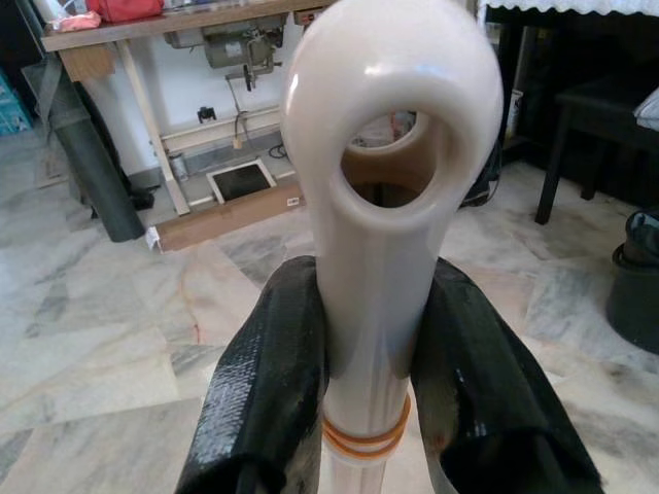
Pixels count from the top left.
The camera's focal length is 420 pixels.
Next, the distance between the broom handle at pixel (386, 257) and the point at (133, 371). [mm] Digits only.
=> 1178
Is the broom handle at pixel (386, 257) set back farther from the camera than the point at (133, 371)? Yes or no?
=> No.
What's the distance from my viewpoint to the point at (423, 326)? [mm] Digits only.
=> 78
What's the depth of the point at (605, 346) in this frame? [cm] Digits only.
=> 100.7
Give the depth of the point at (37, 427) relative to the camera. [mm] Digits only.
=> 971
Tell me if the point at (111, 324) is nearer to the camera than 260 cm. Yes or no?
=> Yes.
